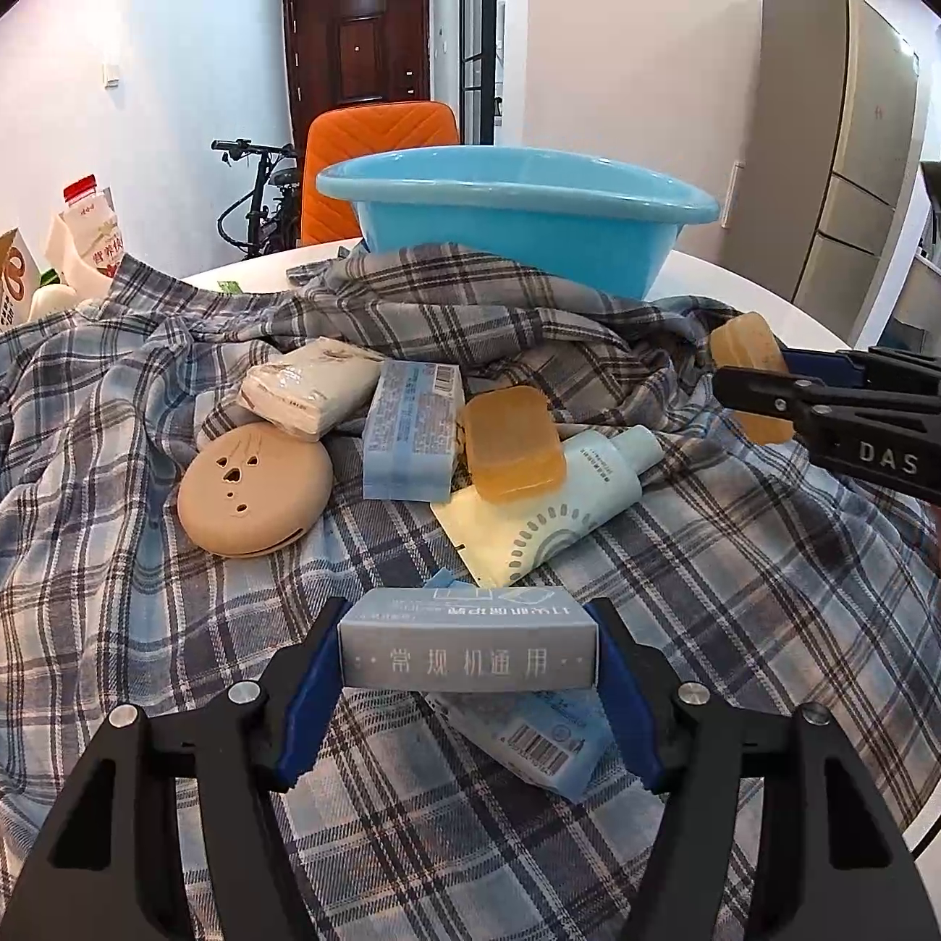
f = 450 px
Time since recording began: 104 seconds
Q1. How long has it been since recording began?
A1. 104 seconds

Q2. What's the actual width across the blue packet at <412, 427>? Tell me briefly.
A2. Roughly 4.4 cm.

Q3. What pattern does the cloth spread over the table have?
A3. The cloth has a plaid pattern of crossing stripes.

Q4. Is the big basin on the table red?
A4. No, the big basin is light blue.

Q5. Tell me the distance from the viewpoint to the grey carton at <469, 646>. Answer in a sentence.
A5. Its depth is about 10.0 cm.

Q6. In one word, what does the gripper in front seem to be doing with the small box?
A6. Holding

